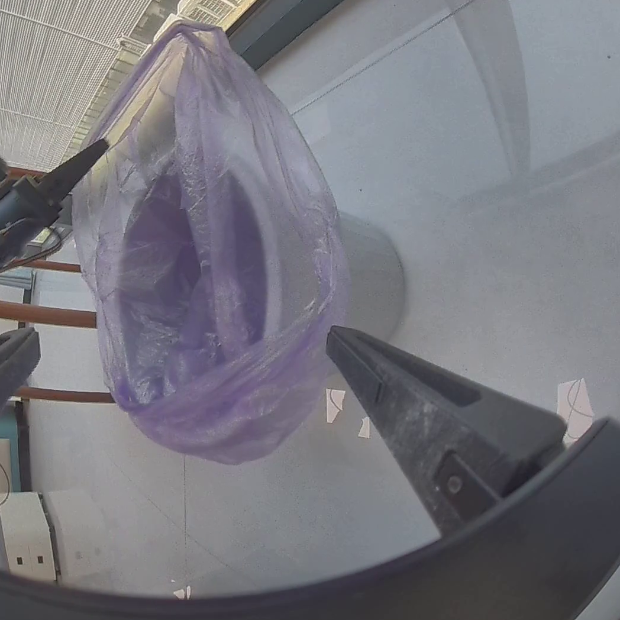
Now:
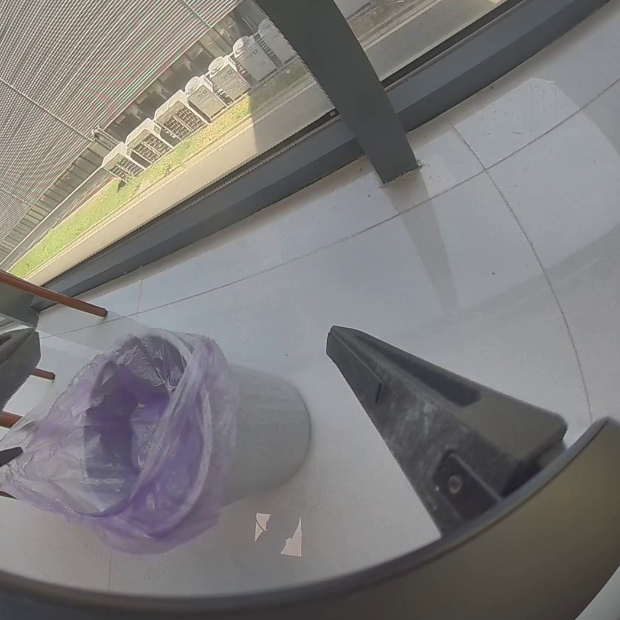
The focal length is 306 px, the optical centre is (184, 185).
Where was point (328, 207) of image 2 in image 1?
[387, 5]
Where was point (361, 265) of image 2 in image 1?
[443, 62]
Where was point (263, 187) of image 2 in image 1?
out of view
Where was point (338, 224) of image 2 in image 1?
[404, 21]
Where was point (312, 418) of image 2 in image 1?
[405, 266]
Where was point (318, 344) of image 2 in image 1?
[402, 169]
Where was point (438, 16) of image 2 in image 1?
out of view
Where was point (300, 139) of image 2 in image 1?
out of view
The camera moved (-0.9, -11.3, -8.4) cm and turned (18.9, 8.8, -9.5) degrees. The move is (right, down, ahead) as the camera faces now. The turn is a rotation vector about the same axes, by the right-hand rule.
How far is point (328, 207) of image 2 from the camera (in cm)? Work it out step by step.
In image 1: (387, 5)
Lens distortion: too large to triangulate
Depth ≈ 51.5 cm
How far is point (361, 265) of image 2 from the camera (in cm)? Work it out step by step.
In image 1: (443, 62)
Lens distortion: too large to triangulate
Depth ≈ 41.7 cm
